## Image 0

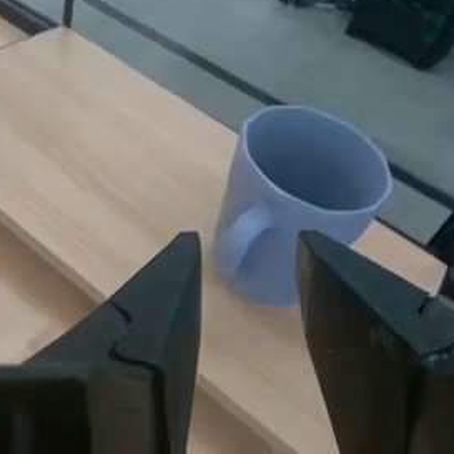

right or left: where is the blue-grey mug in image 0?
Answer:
Right
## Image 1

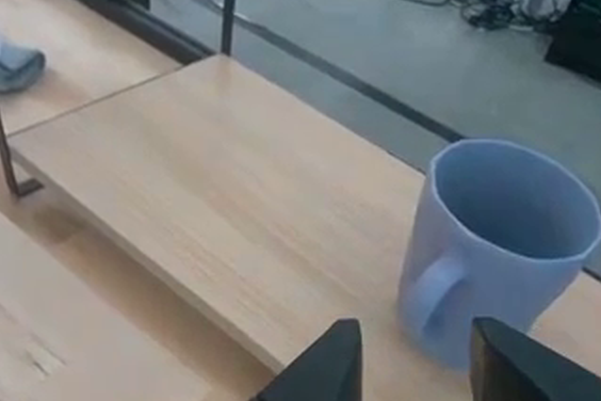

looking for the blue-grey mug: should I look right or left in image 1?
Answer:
Right
